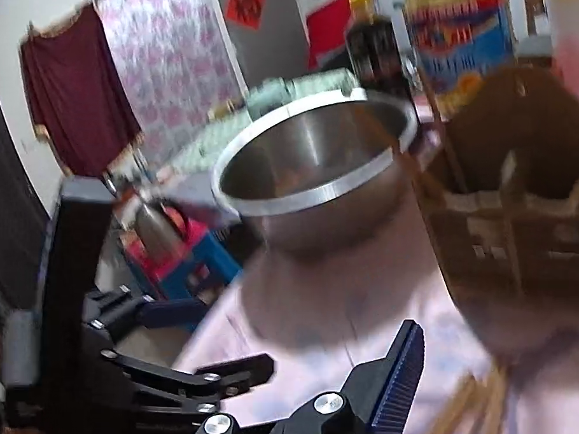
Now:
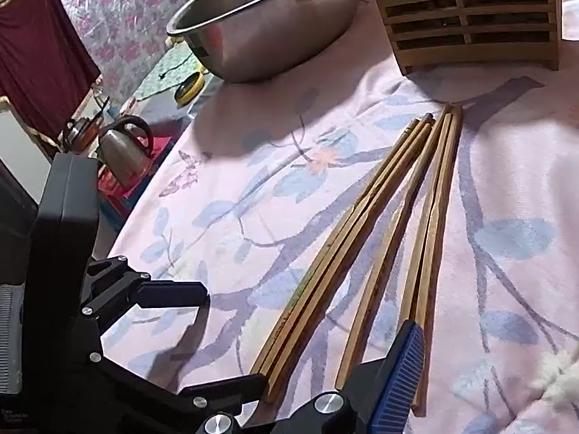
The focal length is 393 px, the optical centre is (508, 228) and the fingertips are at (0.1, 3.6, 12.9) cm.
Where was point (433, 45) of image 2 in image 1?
[484, 286]
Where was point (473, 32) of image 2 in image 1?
[523, 277]
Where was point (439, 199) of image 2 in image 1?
out of view
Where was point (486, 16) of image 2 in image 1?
[537, 265]
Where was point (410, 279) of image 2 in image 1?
out of view
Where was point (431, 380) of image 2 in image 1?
out of view
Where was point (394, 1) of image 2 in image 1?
[447, 240]
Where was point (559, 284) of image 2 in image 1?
out of view
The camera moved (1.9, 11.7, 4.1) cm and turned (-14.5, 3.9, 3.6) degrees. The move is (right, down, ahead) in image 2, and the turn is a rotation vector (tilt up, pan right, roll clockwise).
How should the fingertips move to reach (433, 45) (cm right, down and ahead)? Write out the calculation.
In image 1: (484, 286)
Lens distortion: too large to triangulate
Depth by eye ≈ 29.4 cm
Right of the camera ≈ -6.2 cm
Down from the camera ≈ -15.1 cm
Offset = (right, down, depth) - fingertips = (-6.2, -15.1, 29.4) - (0.1, 3.6, 12.9) = (-6.3, -18.7, 16.5) cm
Would closing now pinch that exact spot? no
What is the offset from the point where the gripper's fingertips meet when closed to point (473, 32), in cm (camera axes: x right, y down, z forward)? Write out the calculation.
In image 1: (523, 277)
Lens distortion: too large to triangulate
Depth by eye ≈ 27.9 cm
Right of the camera ≈ -2.8 cm
Down from the camera ≈ -15.4 cm
Offset = (right, down, depth) - fingertips = (-2.8, -15.4, 27.9) - (0.1, 3.6, 12.9) = (-2.9, -19.0, 15.0) cm
Would closing now pinch that exact spot? no
